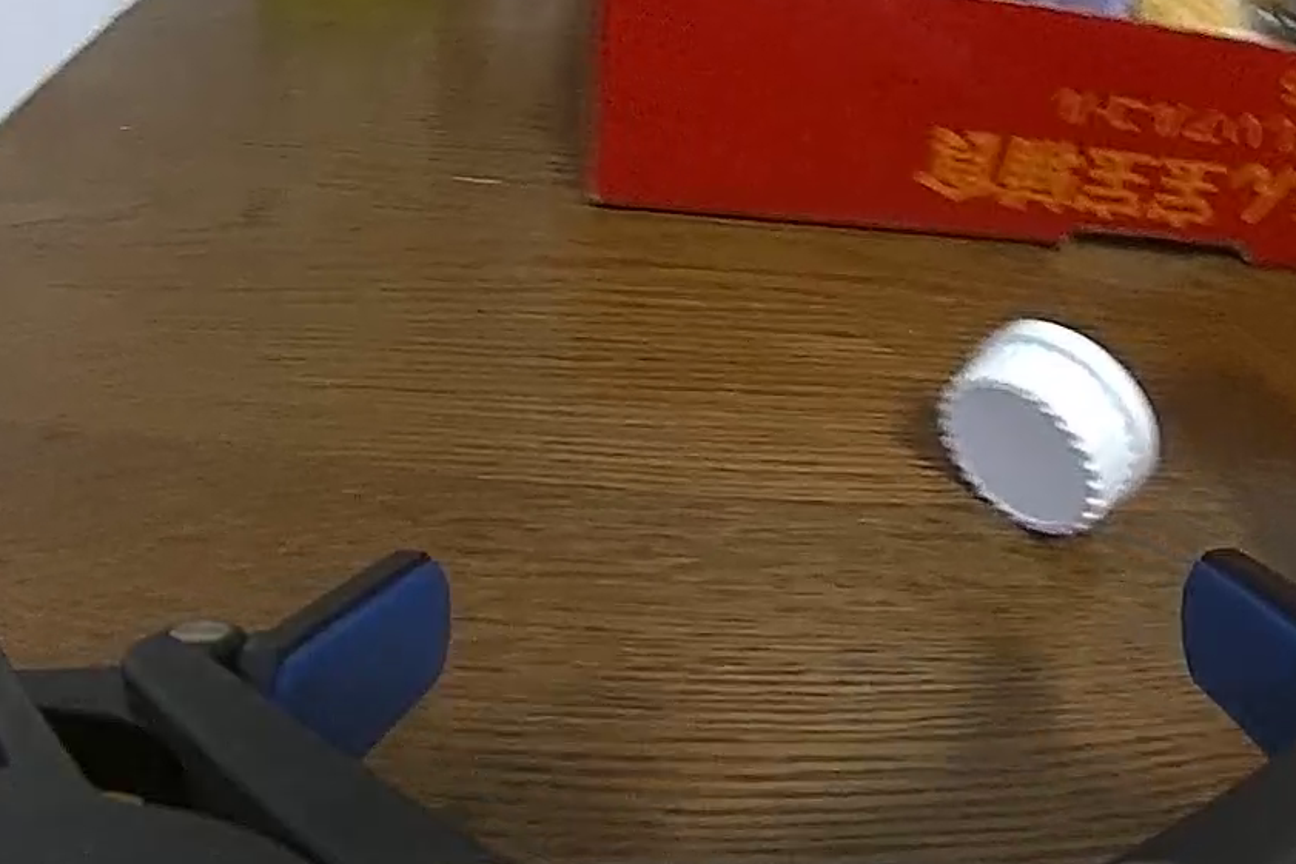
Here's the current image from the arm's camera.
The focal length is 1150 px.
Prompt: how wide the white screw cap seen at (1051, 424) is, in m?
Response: 0.040 m

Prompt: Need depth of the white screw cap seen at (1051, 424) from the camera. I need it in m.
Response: 0.199 m

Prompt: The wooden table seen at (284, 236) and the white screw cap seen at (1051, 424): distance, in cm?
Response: 19.3 cm

